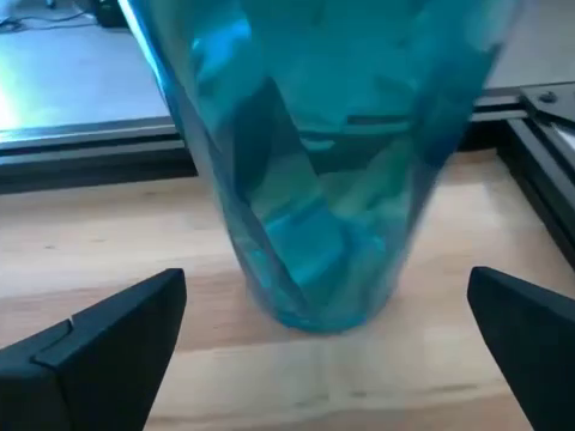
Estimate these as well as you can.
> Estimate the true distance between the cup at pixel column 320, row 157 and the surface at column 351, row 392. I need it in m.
0.092 metres
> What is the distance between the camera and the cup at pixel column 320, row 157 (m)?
0.081 metres
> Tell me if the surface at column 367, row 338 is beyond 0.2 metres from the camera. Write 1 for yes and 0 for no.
0
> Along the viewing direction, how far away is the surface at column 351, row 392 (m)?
0.134 metres
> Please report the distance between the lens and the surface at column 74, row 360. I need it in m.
0.062 metres
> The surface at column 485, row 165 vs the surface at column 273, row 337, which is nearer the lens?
the surface at column 273, row 337
